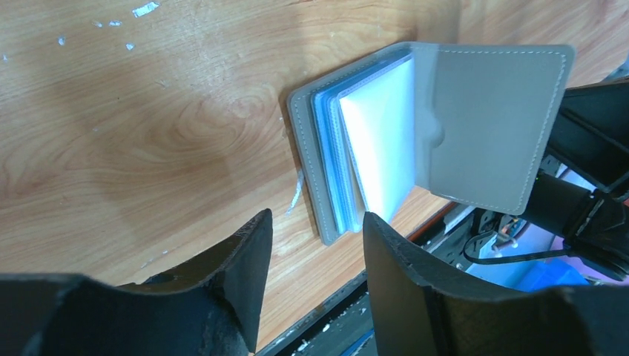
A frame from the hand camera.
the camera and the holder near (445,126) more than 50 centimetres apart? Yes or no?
no

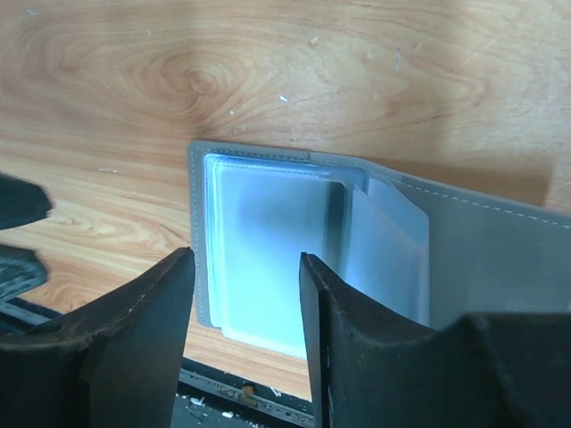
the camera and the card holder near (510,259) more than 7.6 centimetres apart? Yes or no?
yes

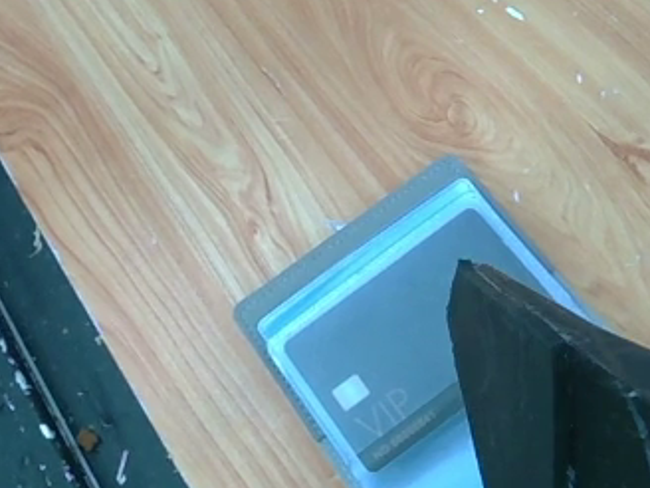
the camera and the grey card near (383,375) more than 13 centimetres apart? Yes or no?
yes

